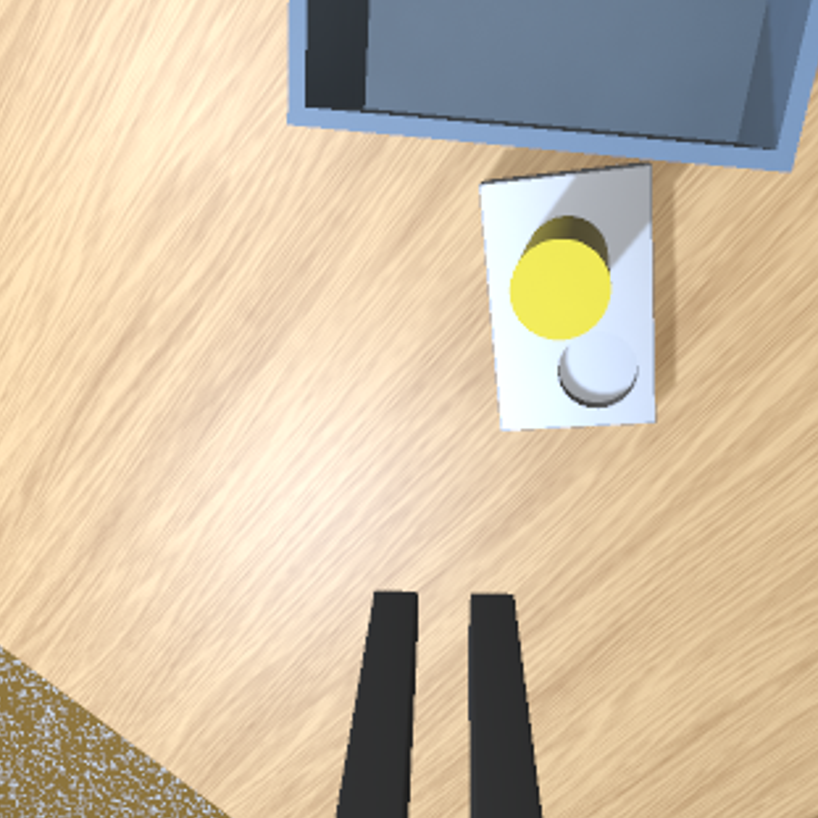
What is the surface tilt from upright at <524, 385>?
90°.

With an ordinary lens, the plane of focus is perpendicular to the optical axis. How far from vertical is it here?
68°.

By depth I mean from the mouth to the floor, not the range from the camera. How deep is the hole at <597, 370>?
8 millimetres.

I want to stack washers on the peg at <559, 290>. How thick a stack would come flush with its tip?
67 millimetres.

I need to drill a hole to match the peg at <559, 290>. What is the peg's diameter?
32 millimetres.

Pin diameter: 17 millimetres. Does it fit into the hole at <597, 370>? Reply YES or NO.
YES.

